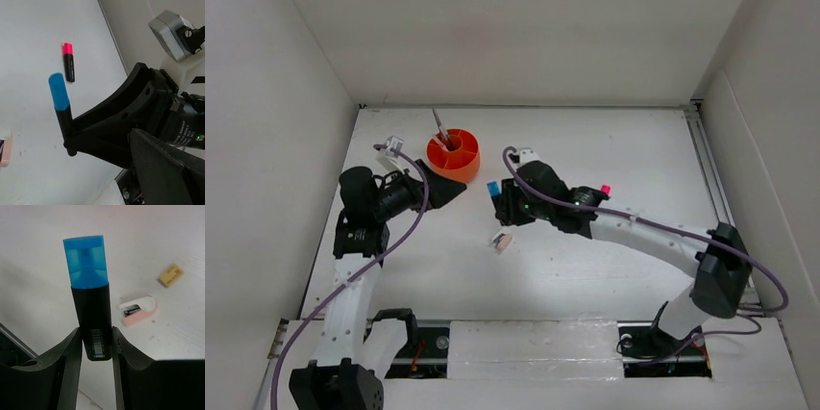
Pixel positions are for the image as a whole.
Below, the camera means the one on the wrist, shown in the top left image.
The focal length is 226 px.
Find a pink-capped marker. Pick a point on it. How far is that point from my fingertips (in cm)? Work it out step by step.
Where the fingertips would meet: pixel (62, 132), depth ≈ 14.9 cm
Pink-capped marker: pixel (68, 62), depth ≈ 57.3 cm
Ahead = object depth - fingertip depth = 57.3 - 14.9 = 42.4 cm
Right of the fingertips ≈ 0.0 cm
Down from the fingertips ≈ -13.3 cm
Straight-line distance = sqrt(ahead^2 + right^2 + down^2) = sqrt(42.4^2 + 0.0^2 + (-13.3)^2) = 44.4 cm
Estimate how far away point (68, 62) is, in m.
0.573
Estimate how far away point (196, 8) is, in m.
0.710
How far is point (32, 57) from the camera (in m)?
0.502
